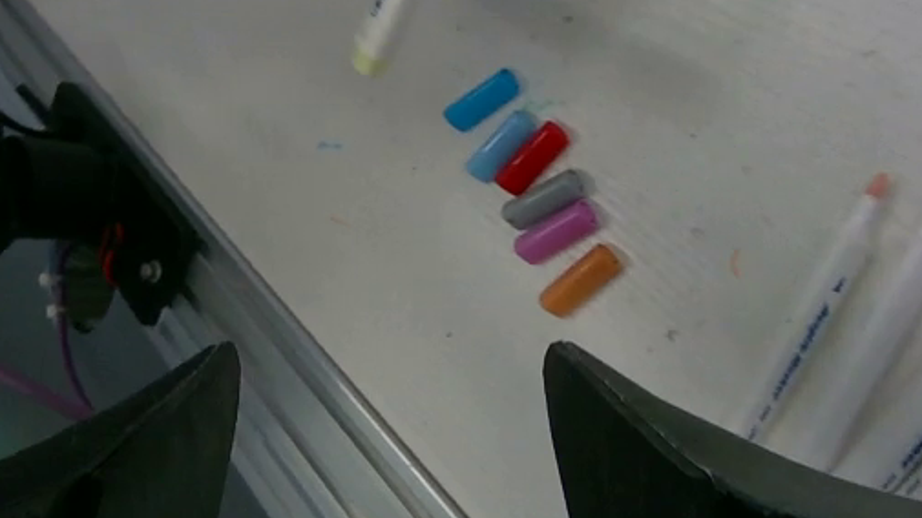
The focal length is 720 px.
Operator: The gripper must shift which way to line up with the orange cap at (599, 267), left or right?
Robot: Right.
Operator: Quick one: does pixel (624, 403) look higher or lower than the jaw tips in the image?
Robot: Lower.
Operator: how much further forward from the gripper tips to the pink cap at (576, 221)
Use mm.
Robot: 87 millimeters.
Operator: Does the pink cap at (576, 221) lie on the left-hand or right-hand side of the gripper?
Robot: Right.
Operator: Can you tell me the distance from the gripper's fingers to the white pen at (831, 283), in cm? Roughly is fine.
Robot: 14 centimeters.
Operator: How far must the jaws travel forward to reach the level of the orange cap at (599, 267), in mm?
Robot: 72 millimeters.
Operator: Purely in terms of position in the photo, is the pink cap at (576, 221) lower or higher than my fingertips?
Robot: Higher.
